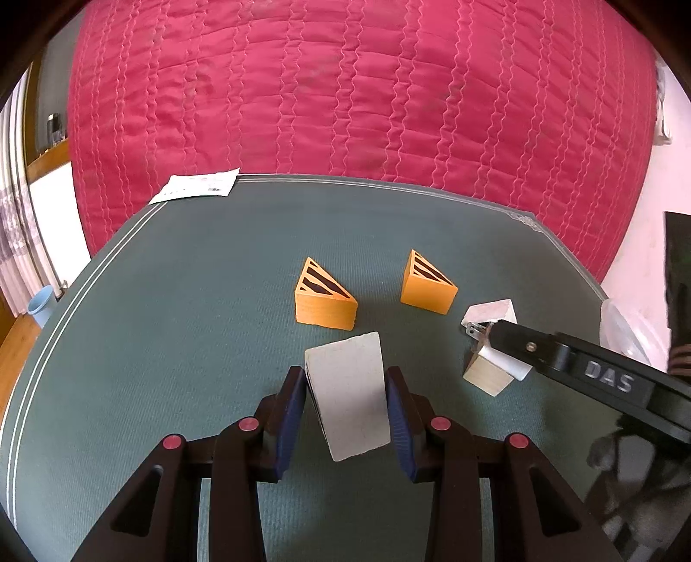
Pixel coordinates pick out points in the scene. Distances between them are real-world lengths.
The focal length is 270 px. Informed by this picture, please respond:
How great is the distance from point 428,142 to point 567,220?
44.5 cm

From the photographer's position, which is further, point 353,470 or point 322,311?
point 322,311

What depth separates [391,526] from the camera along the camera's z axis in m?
0.099

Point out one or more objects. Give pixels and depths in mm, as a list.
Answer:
- red quilted cover [346,87]: 351 mm
- green table [194,281]: 210 mm
- pale grey block [349,396]: 102 mm
- white paper slip [197,188]: 353 mm

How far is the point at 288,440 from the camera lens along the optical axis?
79mm

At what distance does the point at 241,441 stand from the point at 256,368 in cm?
9.6

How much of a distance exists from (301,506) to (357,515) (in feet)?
0.092

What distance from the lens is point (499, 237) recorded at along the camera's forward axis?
0.354 metres

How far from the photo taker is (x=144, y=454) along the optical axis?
0.101 metres

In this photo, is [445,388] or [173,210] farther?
[173,210]

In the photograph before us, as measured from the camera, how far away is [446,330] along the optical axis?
0.666 feet

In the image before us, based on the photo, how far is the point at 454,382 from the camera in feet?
0.549

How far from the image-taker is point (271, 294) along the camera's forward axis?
8.25 inches

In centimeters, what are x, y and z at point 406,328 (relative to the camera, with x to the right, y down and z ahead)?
(4.5, 1.9, 19.9)

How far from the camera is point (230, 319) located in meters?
0.185

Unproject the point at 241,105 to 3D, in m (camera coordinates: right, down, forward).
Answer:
(-0.190, -0.358, 0.356)

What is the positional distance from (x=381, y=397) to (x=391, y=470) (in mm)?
53

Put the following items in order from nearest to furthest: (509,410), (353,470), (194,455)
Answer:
(194,455)
(353,470)
(509,410)
